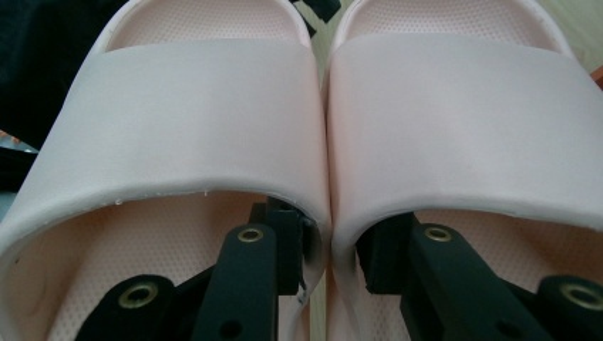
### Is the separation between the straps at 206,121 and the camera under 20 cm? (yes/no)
yes

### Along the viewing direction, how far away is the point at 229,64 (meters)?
Seen from the camera, the point at 229,64 lies at a depth of 0.101 m.

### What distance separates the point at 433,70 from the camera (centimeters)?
From where the picture was taken, the point at 433,70 is about 9.6 cm away.

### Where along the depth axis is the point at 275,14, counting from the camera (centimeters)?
From the viewpoint of this photo, the point at 275,14 is 16.1 cm away.

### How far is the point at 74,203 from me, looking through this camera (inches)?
Looking through the camera, the point at 74,203 is about 2.9 in away.

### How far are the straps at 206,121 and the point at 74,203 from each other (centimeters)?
In the real scene, the straps at 206,121 and the point at 74,203 are separated by 3.7 cm, point to point.

